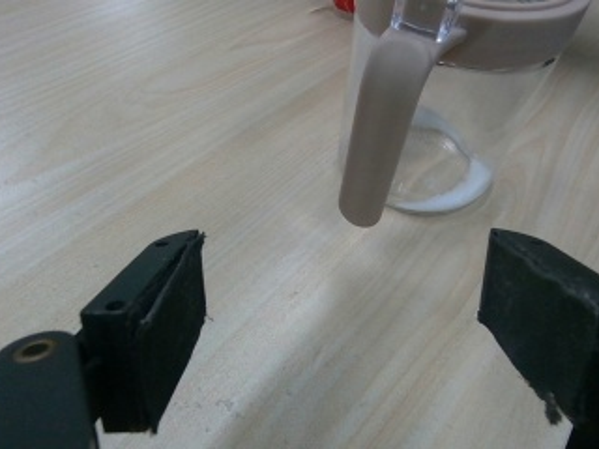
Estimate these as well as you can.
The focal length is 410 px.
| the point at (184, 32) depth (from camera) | 29.3 cm |
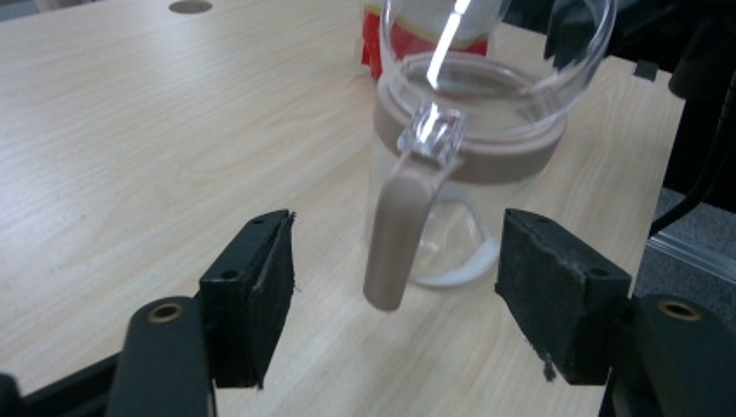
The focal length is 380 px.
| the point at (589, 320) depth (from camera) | 7.1 cm |
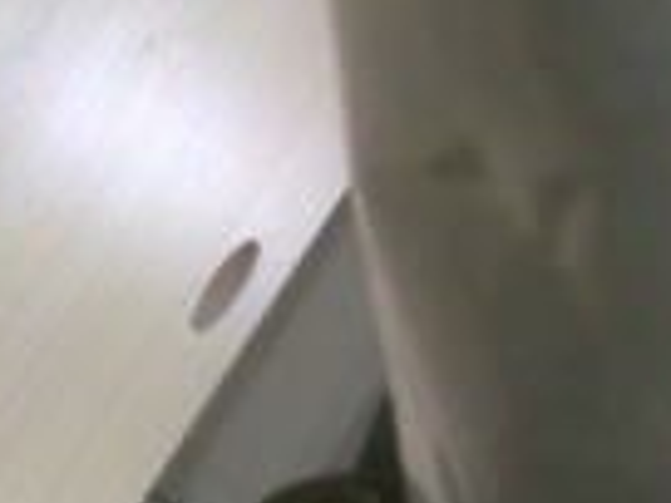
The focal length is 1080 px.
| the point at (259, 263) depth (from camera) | 56.4 cm |
